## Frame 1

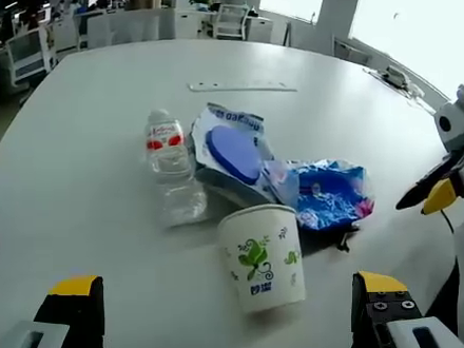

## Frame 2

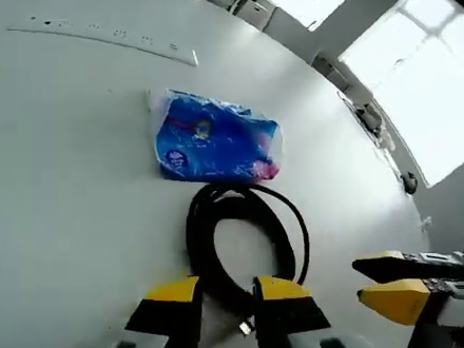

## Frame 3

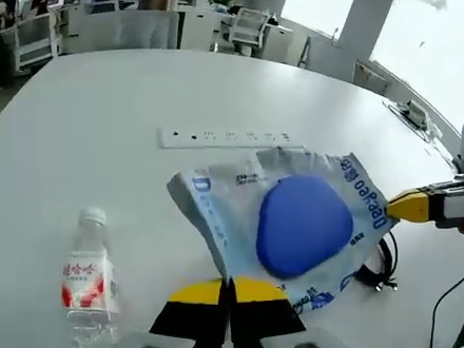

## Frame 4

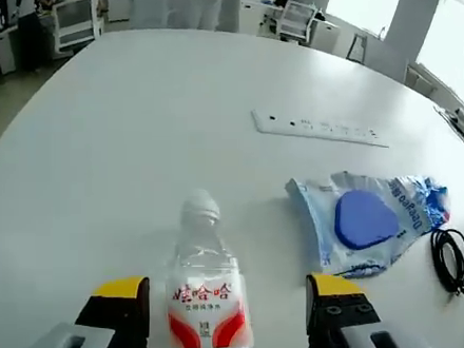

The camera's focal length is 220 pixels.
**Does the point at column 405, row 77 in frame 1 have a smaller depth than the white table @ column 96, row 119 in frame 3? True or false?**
false

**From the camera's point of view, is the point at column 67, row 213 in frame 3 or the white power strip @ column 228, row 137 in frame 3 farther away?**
the white power strip @ column 228, row 137 in frame 3

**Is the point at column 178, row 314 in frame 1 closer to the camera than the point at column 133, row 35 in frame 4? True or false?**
true

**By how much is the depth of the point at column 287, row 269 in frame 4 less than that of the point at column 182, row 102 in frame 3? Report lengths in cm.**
28.6 centimetres

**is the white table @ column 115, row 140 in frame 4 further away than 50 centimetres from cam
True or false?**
false

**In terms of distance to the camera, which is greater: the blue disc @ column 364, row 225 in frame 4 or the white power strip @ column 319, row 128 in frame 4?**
the white power strip

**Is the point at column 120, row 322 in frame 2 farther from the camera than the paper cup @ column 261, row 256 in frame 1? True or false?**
false

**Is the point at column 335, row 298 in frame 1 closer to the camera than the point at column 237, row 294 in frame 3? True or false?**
false

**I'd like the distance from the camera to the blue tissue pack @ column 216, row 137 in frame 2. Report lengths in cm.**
about 21.2 centimetres

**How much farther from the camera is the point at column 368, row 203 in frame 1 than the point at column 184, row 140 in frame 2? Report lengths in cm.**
6.0 centimetres

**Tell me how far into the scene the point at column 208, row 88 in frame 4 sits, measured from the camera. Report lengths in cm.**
about 37.8 centimetres

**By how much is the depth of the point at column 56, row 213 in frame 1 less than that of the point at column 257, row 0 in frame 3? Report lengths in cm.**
390.9 centimetres

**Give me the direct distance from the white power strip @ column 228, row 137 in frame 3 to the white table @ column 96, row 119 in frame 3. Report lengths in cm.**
about 26.3 centimetres

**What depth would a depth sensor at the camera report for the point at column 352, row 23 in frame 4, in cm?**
about 260.0 centimetres

